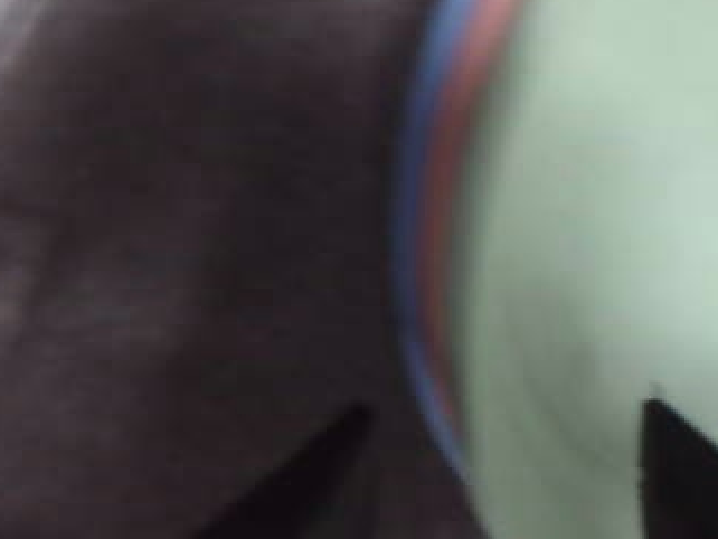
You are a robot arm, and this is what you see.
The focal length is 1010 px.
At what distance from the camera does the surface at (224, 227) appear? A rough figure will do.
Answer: Around 16 centimetres.
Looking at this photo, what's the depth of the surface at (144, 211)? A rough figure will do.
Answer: Around 15 centimetres.
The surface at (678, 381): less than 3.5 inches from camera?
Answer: Nope.
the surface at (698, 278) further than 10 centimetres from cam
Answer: Yep.
